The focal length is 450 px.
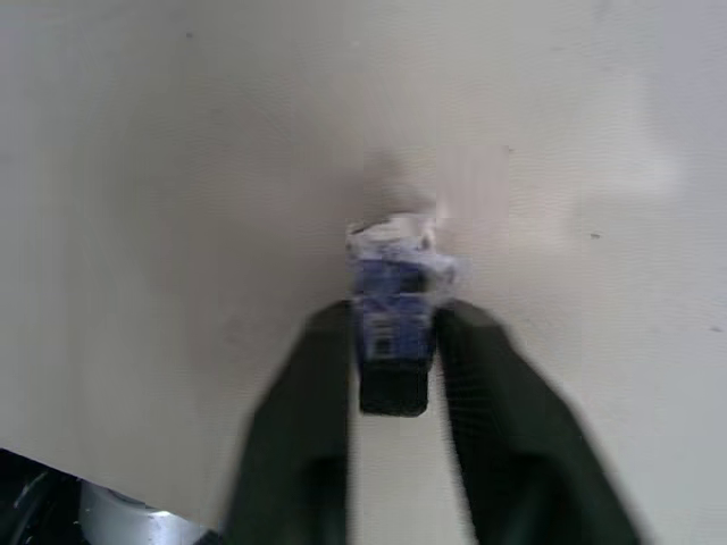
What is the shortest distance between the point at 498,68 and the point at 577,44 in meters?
0.017

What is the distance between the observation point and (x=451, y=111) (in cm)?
9.9

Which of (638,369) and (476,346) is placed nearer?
(476,346)

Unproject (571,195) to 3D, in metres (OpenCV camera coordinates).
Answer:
(0.048, -0.017, 0.100)

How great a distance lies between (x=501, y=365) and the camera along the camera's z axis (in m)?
0.073

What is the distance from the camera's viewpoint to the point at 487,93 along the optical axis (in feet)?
0.322

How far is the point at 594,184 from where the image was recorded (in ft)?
0.324

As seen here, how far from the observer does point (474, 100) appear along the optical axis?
0.323 ft

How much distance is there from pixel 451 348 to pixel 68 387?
0.385ft

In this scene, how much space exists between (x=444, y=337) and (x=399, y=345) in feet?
0.033

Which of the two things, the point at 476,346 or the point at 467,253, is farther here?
the point at 467,253

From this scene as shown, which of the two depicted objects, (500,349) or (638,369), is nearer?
(500,349)

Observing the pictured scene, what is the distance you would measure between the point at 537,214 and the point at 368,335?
48mm

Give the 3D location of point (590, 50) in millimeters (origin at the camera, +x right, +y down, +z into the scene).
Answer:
(50, -47, 95)

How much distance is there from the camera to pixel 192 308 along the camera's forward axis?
12.0 cm

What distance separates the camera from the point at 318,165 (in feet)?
0.342

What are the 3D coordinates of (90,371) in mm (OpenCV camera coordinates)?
(-78, 29, 130)

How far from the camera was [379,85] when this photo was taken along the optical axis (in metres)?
0.100

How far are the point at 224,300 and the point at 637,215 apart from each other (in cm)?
10.1

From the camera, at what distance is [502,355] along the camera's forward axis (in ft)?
0.243

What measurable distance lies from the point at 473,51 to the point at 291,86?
41 mm
